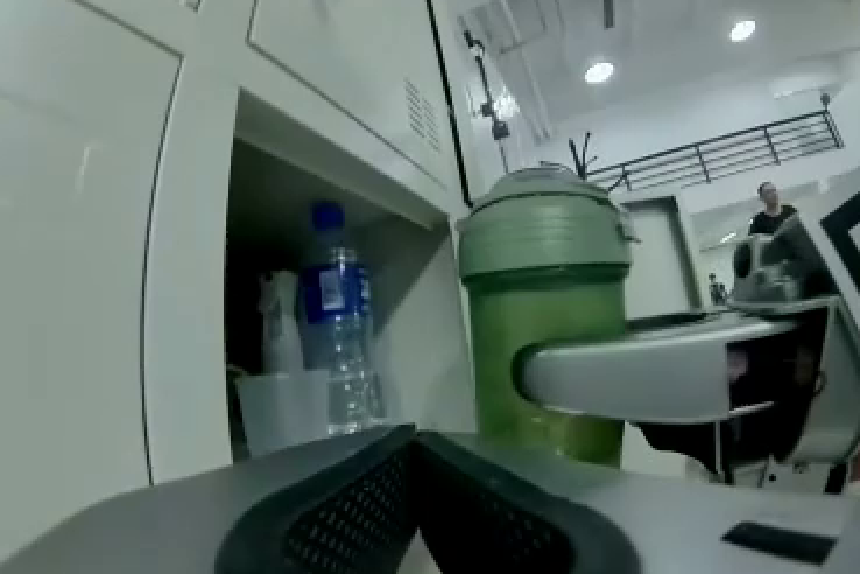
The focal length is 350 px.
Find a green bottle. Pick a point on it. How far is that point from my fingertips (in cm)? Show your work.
Where the fingertips would meet: pixel (445, 413), depth: about 11.0 cm
Green bottle: pixel (544, 316), depth: about 13.9 cm
Forward = object depth - fingertip depth = 13.9 - 11.0 = 2.9 cm
Right of the fingertips: about 4.3 cm
Down from the fingertips: about -2.7 cm
Total distance = sqrt(forward^2 + right^2 + down^2) = sqrt(2.9^2 + 4.3^2 + (-2.7)^2) = 5.8 cm
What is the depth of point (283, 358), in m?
0.395
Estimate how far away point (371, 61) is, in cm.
27.4
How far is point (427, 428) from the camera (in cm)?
34.8
